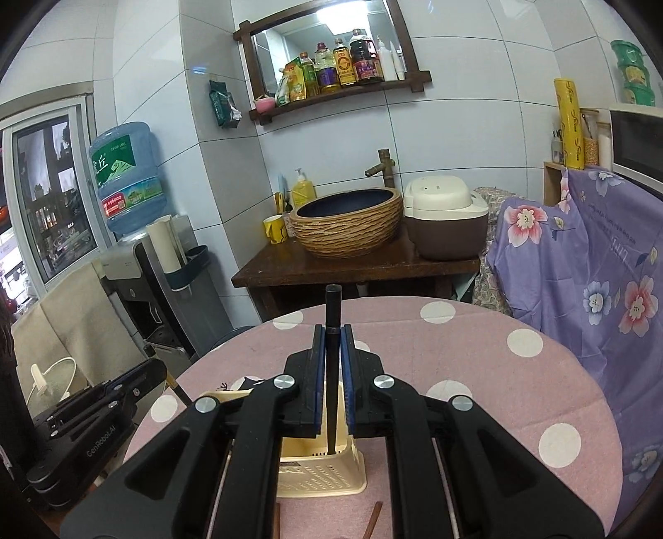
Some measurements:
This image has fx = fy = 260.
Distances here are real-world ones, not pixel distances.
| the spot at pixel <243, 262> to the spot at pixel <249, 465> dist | 94.1 cm. |
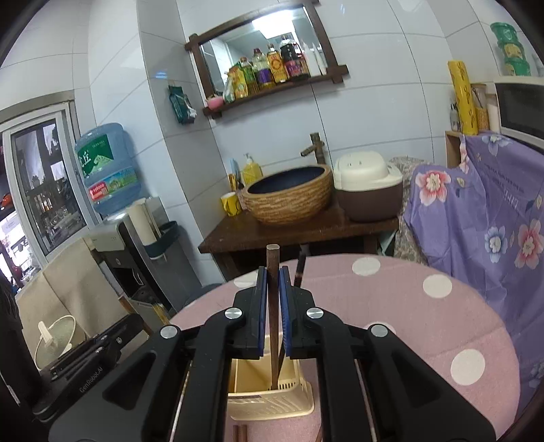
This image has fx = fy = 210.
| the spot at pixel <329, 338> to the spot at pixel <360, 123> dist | 106.0 cm. |
